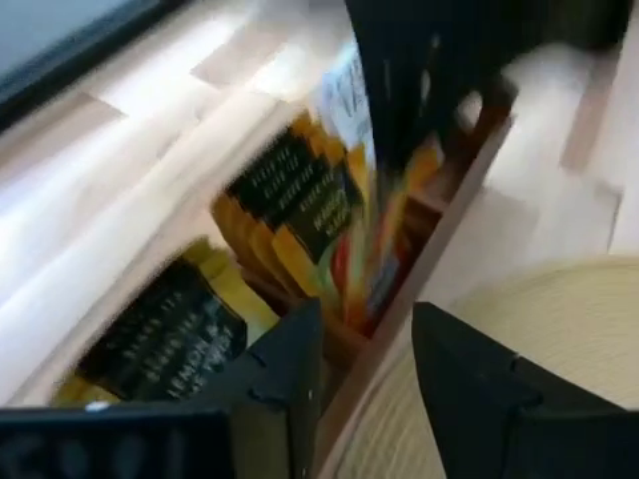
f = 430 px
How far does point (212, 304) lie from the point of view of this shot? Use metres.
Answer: Estimated at 0.147 metres.
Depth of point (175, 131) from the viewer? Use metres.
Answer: It's roughly 0.286 metres from the lens.
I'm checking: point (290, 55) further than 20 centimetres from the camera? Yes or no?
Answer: Yes.
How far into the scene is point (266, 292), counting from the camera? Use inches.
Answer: Estimated at 6.7 inches.
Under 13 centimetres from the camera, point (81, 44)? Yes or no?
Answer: No.
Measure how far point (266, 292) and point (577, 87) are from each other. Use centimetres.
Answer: Best guess: 30.5 centimetres.
